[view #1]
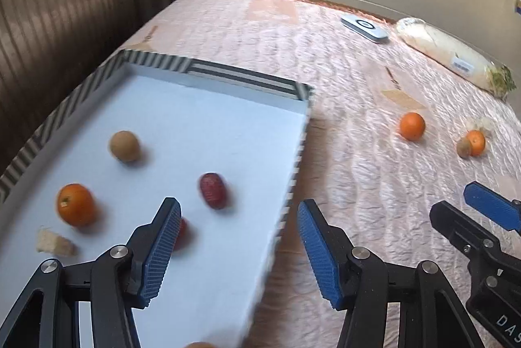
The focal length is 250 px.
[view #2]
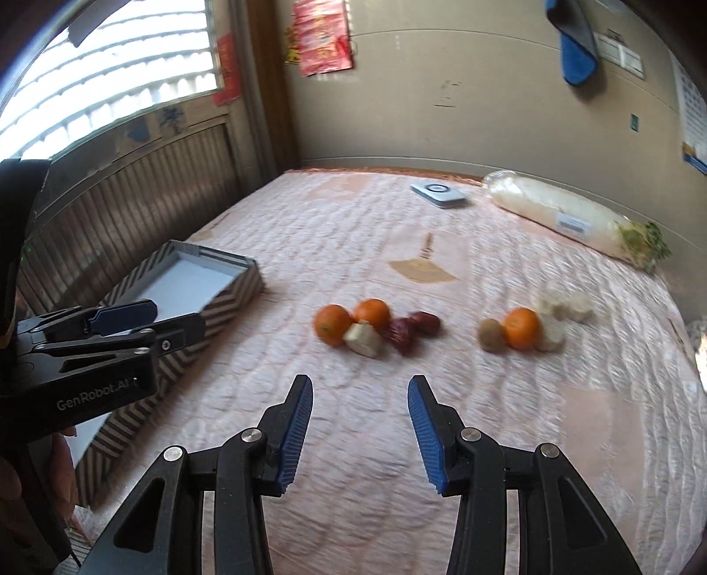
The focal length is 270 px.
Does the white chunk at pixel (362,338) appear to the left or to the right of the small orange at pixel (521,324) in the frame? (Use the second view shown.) left
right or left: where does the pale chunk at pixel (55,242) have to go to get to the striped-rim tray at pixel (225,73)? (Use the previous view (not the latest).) right
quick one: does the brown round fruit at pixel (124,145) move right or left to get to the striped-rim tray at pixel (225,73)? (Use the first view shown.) right
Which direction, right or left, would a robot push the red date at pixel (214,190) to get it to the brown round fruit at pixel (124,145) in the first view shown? left
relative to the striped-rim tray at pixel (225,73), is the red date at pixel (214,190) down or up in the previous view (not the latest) down
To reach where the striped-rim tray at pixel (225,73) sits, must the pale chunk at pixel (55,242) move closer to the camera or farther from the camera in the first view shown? farther
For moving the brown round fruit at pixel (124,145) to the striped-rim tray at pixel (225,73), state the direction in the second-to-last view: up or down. up
